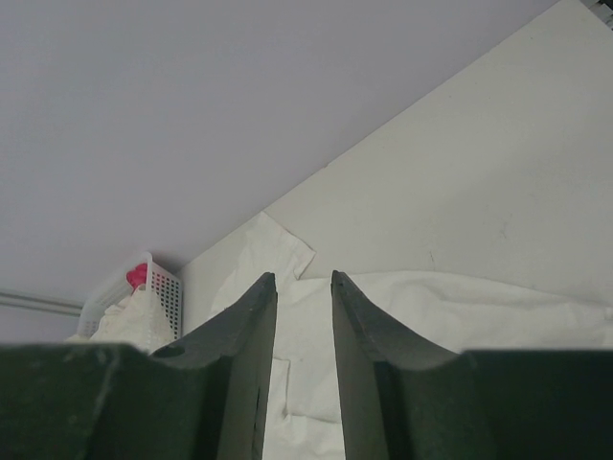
How far from the camera would you say the t-shirt at pixel (460, 307) is, in centimetres?
Answer:
42 centimeters
How far away does the spot at pixel (6, 116) sit from the point where this was shot, in centimetres?
Answer:
49 centimeters
I need to know which of the spot at pixel (545, 139) and the spot at pixel (159, 246) is farther from the camera.
Answer:
The spot at pixel (159, 246)
farther from camera: the spot at pixel (15, 233) than the spot at pixel (577, 230)?
Answer:
Yes
Tell me how far it is between the t-shirt at pixel (460, 307) and the spot at pixel (159, 246). In centimetres, please.
Answer:
62 centimeters
From the spot at pixel (6, 116), how far is the spot at pixel (15, 233), in centimetres?
Answer:
29 centimeters
what depth is the spot at pixel (374, 328) at
In centimetres, please.
Answer:
9 centimeters
